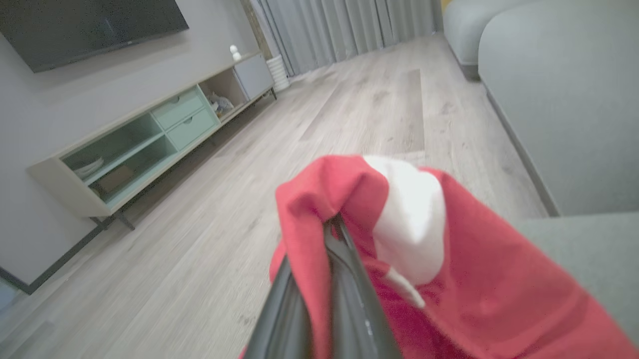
### How far does the low cabinet near (150, 139) lie from the point of view of this shot, in metres? Roughly is fine.
~1.5 metres

### Distance of the wood floor near (299, 125) from the lens, in metres? Roughly is fine.
~1.7 metres

### How much is the distance from the surface at (260, 189) to the low cabinet near (150, 139), in metres? Roughly is fine.
~0.9 metres

### The surface at (230, 179) vs the surface at (187, 164), which is nearer the lens?
The surface at (230, 179)

### What's the camera's distance to the surface at (331, 75), in metres? Roughly is fine.
~2.6 metres

